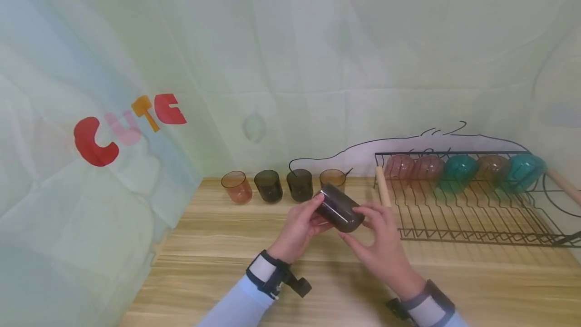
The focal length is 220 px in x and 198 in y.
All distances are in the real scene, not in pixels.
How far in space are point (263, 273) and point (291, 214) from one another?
0.125 m

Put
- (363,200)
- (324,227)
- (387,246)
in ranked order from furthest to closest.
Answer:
1. (363,200)
2. (324,227)
3. (387,246)

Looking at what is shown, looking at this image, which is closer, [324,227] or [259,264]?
[259,264]

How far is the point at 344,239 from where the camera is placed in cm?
42.3

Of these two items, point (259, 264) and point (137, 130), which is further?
point (137, 130)

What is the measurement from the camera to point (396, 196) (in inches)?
24.32

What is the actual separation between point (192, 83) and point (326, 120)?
34.4cm

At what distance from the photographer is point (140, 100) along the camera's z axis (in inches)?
20.61

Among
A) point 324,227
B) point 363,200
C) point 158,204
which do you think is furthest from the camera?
point 363,200

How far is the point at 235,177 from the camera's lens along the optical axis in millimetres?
641

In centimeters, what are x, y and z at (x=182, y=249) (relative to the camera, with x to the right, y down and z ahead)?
(-31.4, 25.5, 59.5)

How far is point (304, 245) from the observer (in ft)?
1.395

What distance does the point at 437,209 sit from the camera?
0.576 m

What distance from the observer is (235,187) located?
0.641 m

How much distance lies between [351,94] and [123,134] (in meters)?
0.517

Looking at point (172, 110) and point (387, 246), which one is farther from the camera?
point (172, 110)

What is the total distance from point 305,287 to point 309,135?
0.400 meters

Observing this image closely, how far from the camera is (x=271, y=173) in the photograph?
642 mm

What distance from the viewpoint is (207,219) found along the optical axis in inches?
25.80

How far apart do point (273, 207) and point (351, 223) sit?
11.91 inches

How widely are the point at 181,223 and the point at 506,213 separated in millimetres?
868

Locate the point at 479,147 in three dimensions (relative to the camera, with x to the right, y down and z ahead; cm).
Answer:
(49.1, -5.0, 60.4)

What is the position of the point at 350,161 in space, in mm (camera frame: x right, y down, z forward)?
(155, -7, 683)
